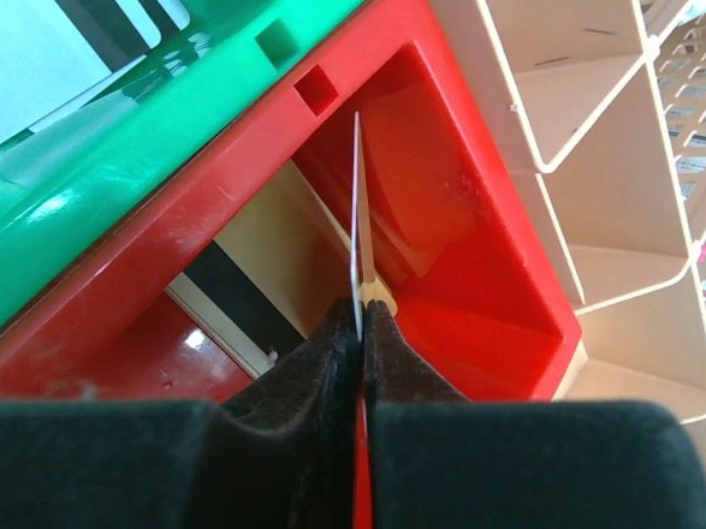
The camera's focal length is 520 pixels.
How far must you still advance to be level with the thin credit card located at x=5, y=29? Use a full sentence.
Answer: To be level with the thin credit card located at x=5, y=29, the gripper must still advance 3.5 cm.
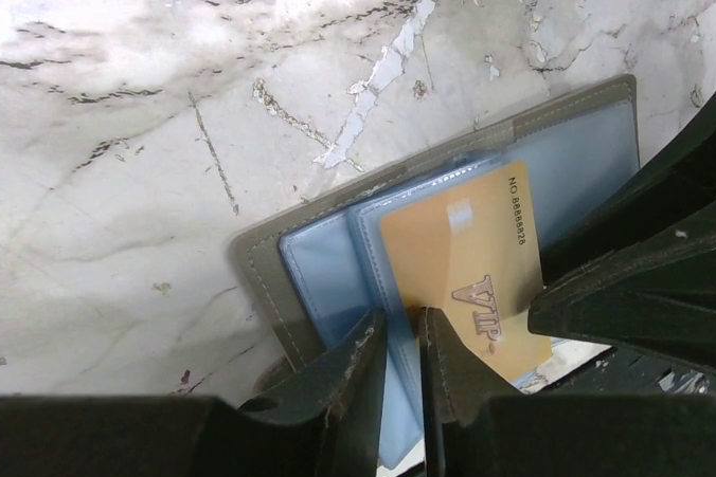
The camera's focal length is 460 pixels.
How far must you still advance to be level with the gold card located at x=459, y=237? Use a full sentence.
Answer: To be level with the gold card located at x=459, y=237, the gripper must still advance 1.9 cm.
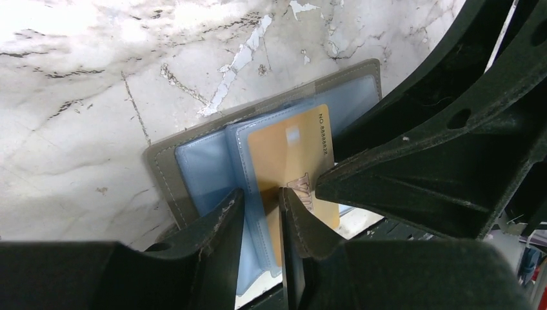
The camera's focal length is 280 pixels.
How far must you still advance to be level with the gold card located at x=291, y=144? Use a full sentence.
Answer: To be level with the gold card located at x=291, y=144, the gripper must still advance 1.9 cm.
